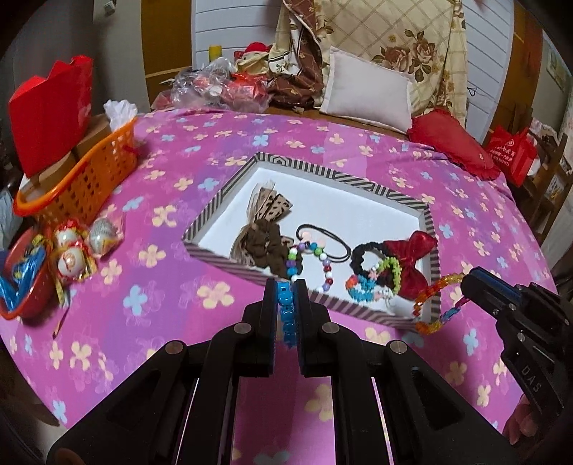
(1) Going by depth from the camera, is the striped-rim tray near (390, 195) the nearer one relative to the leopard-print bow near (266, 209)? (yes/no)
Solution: No.
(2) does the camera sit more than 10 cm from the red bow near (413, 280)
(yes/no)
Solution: Yes.
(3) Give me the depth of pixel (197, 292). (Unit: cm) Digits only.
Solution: 25
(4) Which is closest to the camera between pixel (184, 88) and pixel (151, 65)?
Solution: pixel (184, 88)
